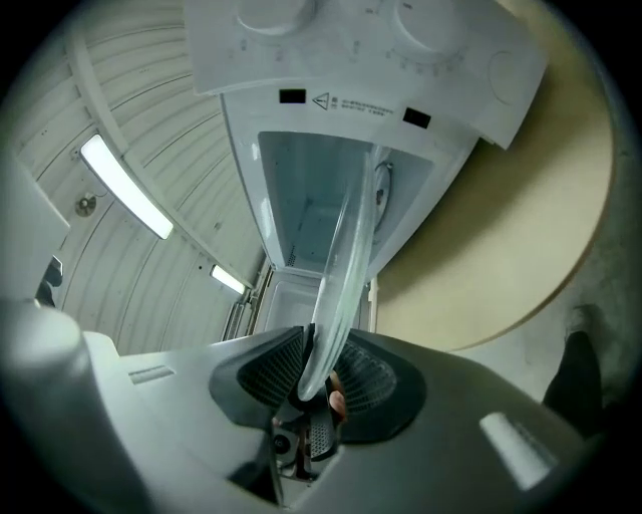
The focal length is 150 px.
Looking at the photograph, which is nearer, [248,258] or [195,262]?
[195,262]

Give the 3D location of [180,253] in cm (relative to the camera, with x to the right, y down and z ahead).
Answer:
(-211.1, -4.3, 182.3)

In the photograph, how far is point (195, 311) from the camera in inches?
88.13

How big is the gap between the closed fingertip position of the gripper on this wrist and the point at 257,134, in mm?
186

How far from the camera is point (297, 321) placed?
320mm

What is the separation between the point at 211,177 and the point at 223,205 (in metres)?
0.64

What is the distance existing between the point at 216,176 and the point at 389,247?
3140mm

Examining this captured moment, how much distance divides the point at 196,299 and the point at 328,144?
3.17 m

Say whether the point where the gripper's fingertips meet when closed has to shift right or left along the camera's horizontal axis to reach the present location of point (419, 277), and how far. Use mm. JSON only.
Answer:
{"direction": "right", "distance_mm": 155}

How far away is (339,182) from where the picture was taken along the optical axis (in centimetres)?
44.3

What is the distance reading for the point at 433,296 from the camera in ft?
0.52

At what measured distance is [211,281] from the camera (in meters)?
2.66

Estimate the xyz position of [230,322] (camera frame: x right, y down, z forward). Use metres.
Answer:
(-2.230, 1.671, 3.310)

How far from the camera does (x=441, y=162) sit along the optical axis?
10.9 centimetres

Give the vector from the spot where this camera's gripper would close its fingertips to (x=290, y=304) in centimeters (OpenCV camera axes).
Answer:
(-5.9, 5.9, 23.0)

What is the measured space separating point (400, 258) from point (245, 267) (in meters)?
4.41

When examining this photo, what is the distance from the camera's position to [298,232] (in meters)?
0.42

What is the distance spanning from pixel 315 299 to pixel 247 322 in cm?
450.4

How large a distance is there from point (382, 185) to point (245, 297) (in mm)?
4427

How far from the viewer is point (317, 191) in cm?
47.6

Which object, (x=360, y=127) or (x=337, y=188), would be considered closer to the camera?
(x=360, y=127)

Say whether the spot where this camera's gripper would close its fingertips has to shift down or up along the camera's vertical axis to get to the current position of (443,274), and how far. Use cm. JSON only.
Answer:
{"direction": "up", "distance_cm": 3.1}

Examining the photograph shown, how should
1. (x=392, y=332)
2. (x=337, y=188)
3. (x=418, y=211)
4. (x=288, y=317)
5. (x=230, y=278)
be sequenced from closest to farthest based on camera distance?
(x=418, y=211), (x=392, y=332), (x=288, y=317), (x=337, y=188), (x=230, y=278)

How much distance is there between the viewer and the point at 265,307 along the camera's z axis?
32.5 centimetres

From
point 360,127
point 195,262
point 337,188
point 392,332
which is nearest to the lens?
point 360,127

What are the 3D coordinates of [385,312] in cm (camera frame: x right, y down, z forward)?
(13.8, 11.7, 28.8)
